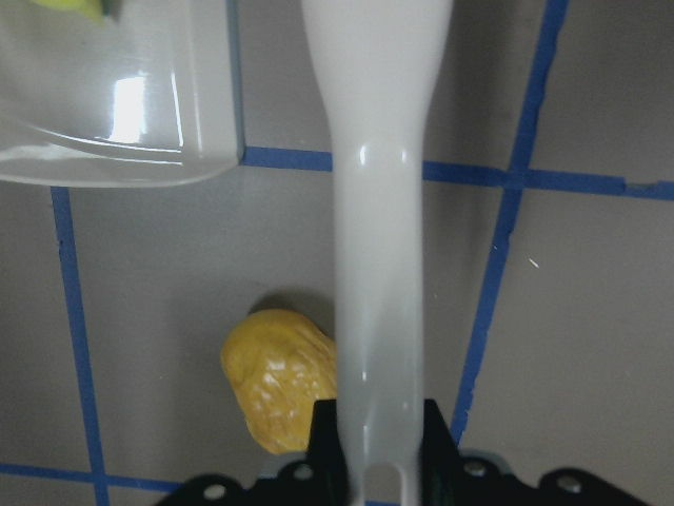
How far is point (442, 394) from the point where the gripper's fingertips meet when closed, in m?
0.146

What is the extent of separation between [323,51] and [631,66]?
6.71 inches

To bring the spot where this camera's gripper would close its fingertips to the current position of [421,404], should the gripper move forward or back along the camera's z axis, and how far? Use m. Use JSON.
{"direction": "back", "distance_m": 0.031}

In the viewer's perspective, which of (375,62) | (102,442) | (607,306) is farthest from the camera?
(102,442)

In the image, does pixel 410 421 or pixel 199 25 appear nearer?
pixel 410 421

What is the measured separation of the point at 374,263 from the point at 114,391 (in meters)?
0.253

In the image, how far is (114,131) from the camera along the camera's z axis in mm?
240

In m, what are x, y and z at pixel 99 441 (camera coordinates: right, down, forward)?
(-0.162, 0.127, 0.323)

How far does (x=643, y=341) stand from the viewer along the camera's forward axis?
274mm

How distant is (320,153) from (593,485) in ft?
0.595

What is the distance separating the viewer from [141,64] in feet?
0.745

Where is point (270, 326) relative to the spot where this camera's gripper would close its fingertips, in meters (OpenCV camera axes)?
(-0.048, -0.021, 0.086)

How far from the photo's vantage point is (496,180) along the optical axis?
0.797 ft

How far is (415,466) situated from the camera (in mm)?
127

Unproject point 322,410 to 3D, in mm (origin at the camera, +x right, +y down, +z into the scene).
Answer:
(-6, 50, 151)

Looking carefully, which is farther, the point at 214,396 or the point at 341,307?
the point at 214,396

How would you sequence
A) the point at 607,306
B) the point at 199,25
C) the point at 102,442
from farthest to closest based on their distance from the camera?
the point at 102,442, the point at 607,306, the point at 199,25

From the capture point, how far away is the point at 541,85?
0.225m

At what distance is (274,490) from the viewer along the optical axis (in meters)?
0.107

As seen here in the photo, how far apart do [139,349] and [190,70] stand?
16.6 centimetres

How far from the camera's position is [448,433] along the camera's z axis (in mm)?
133

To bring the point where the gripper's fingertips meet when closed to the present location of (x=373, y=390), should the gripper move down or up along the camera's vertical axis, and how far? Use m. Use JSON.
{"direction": "up", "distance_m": 0.024}

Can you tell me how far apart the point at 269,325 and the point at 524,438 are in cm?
18.0

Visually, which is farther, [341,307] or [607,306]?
[607,306]

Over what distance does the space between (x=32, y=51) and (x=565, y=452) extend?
371mm

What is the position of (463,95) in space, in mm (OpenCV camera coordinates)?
(56, -72, 228)

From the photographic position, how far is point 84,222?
0.262m
